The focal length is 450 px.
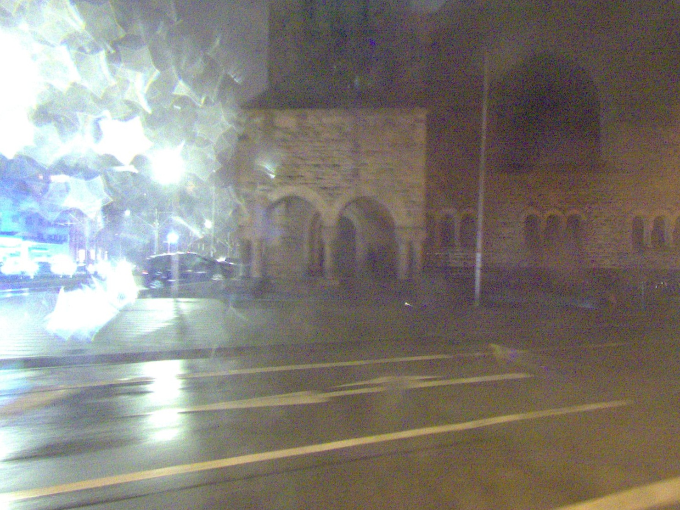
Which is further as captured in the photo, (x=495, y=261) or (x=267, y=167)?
(x=495, y=261)

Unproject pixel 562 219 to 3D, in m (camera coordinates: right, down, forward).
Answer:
(11.40, -1.74, 23.35)

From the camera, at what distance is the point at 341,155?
16.7 metres

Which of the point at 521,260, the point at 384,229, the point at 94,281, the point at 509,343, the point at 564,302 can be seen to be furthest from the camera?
the point at 521,260

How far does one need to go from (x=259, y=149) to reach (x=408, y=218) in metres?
6.03

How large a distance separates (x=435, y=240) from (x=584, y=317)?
1224 cm

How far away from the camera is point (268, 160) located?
55.0 ft

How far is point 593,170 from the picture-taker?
2325 cm

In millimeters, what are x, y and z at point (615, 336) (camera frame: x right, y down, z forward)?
(5683, 1622, 9435)

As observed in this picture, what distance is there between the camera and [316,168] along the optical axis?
16.7m

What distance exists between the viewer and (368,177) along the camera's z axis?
1664 centimetres

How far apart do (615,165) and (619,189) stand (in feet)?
3.88

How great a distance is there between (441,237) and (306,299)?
38.0ft

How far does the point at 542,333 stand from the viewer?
1009 cm

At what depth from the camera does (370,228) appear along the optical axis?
72.3 feet

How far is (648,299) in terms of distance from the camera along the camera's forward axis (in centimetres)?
1763

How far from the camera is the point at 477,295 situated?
47.2 ft

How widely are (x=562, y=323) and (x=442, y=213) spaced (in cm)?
1354

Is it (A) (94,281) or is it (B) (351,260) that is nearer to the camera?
(A) (94,281)

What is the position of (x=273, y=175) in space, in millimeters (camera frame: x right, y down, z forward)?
(-2489, -2856, 16780)

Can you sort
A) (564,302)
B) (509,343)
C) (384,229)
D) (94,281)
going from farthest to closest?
(384,229) > (94,281) > (564,302) > (509,343)

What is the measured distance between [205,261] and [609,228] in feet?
65.7
